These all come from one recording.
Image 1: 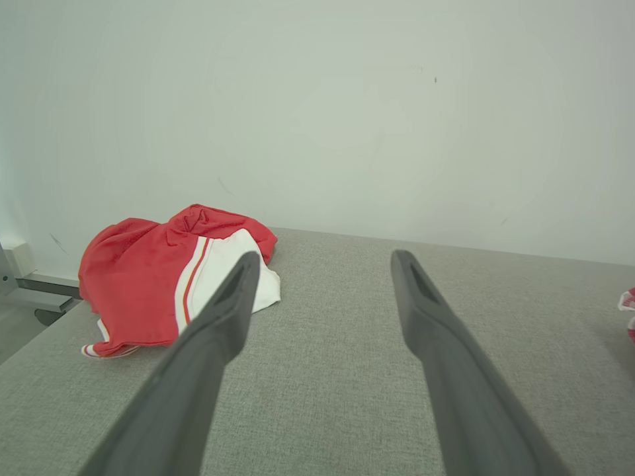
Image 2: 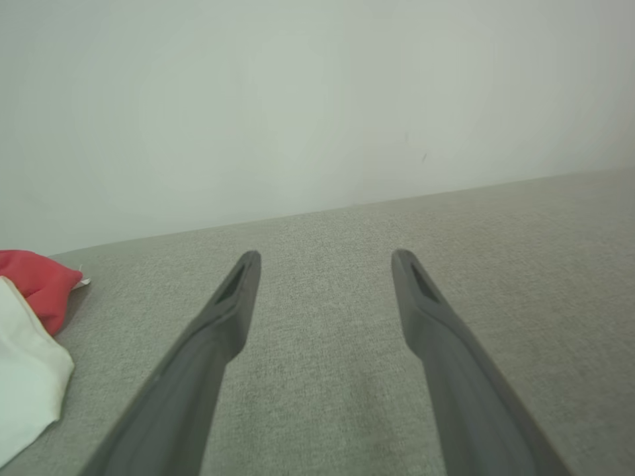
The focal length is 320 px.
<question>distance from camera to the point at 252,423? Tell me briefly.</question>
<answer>Approximately 5.5 inches.</answer>
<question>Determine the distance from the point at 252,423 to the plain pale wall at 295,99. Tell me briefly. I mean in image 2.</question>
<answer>Close to 16.3 inches.</answer>
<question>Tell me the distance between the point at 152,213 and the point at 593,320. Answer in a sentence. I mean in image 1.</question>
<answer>I get 31.3 inches.</answer>
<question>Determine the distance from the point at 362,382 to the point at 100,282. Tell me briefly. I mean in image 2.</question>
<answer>About 9.1 inches apart.</answer>
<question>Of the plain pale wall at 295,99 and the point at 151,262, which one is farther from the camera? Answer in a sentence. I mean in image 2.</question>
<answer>The farther one is the plain pale wall at 295,99.</answer>
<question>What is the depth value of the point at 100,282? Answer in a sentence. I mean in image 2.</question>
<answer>That's 10.3 inches.</answer>
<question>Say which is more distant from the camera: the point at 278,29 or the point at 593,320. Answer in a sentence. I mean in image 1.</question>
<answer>The more distant is the point at 278,29.</answer>
